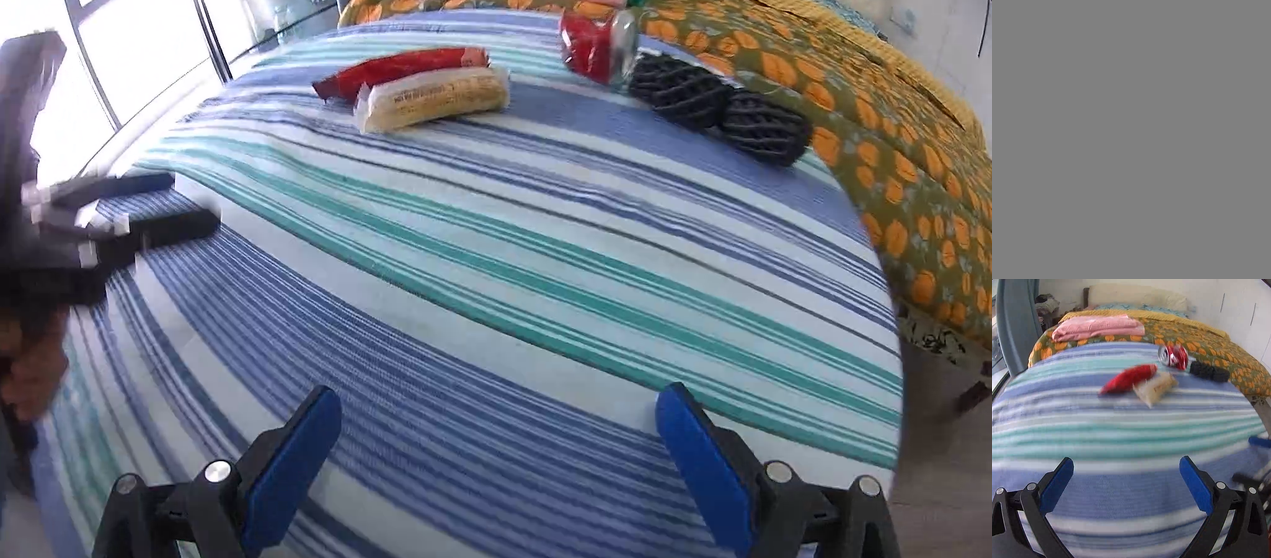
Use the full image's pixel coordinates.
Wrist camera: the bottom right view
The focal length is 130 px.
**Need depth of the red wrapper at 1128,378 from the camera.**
about 7.9 inches

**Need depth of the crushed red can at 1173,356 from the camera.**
about 10.2 inches

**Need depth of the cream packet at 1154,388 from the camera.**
about 7.9 inches

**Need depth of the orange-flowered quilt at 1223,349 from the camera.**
about 21.8 inches

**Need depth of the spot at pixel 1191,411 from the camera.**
about 8.1 inches

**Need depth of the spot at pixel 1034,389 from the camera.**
about 8.3 inches

